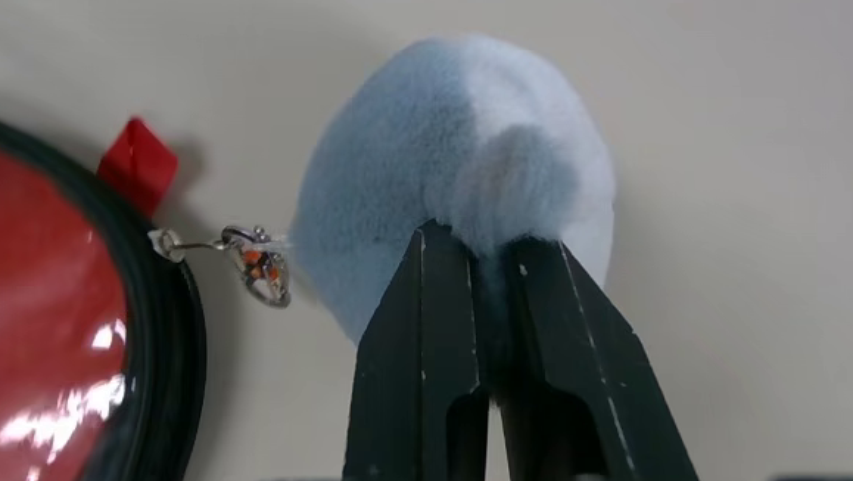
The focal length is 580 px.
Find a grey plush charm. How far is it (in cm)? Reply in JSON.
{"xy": [467, 135], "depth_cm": 9.4}
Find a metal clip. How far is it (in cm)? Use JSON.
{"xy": [258, 282], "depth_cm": 19.0}
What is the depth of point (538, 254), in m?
0.077
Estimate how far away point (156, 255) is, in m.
0.183
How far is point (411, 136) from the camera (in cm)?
10.4
